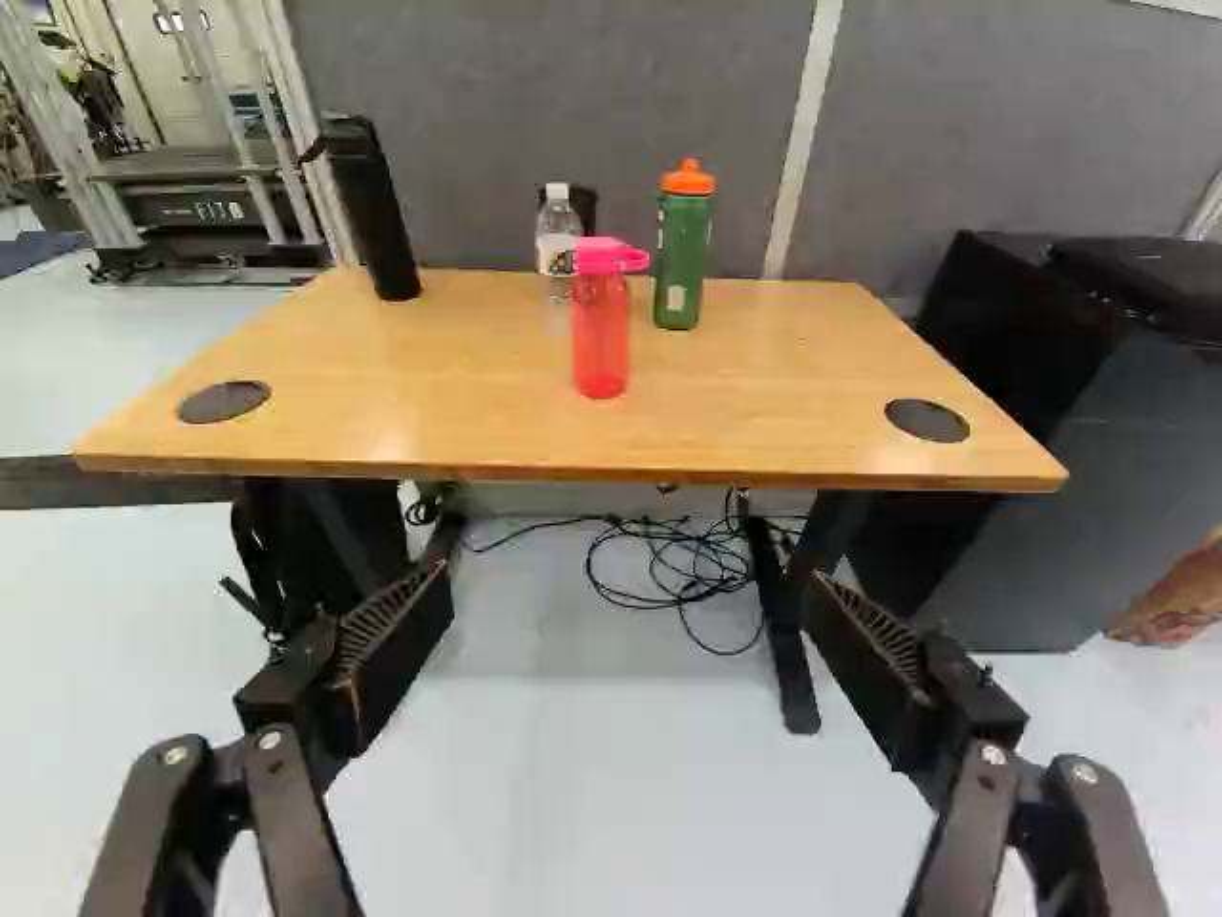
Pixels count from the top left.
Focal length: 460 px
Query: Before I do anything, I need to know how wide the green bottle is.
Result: 70 mm
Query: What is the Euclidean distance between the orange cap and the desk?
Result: They're about 424 mm apart.
